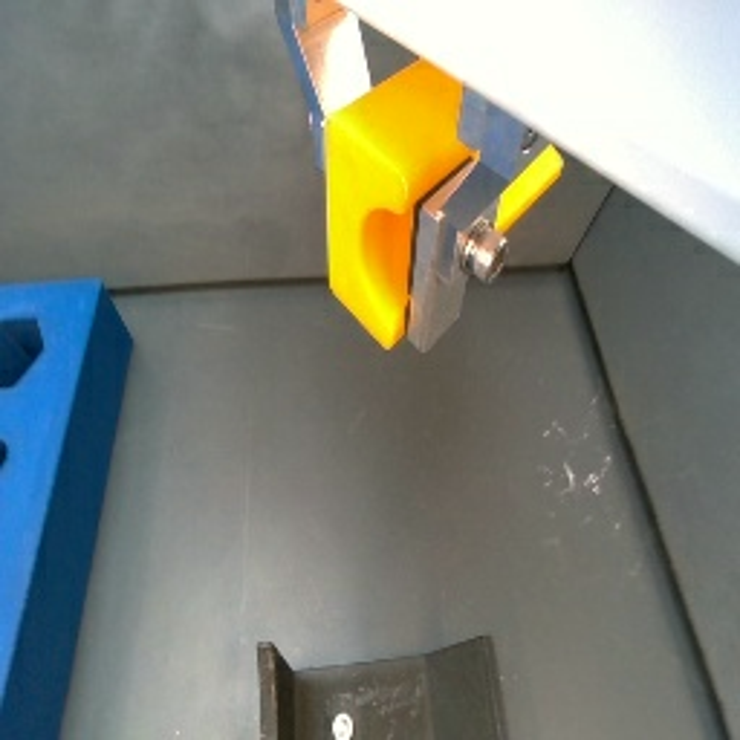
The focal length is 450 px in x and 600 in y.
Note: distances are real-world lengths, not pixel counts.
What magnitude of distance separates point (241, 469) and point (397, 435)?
10.3 cm

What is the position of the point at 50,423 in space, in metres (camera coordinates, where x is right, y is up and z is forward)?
(-0.173, -0.021, 0.249)

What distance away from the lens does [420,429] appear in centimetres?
30.5

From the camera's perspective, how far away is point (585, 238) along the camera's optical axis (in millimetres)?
353

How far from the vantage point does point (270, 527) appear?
0.908ft

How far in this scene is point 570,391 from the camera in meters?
0.318

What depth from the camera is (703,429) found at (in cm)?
26.4

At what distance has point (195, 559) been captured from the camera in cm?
26.8

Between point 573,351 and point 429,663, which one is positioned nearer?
point 429,663

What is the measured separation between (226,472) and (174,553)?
4.7 cm

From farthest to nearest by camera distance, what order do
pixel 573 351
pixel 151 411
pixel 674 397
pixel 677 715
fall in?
pixel 573 351
pixel 151 411
pixel 674 397
pixel 677 715

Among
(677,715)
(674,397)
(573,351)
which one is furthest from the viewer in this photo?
(573,351)

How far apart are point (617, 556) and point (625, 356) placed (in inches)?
4.01

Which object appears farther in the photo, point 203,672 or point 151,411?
point 151,411

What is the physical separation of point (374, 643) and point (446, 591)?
47 millimetres

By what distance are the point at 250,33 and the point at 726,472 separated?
36.3 cm

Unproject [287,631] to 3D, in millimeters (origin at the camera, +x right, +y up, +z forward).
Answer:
(-41, -108, 252)

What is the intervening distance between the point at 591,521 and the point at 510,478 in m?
0.052

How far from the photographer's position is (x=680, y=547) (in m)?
0.256

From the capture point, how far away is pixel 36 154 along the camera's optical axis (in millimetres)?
323

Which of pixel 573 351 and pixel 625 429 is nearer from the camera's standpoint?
pixel 625 429

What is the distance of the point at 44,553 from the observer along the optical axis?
22.6 centimetres

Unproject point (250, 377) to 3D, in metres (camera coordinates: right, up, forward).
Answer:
(-0.079, -0.002, 0.322)
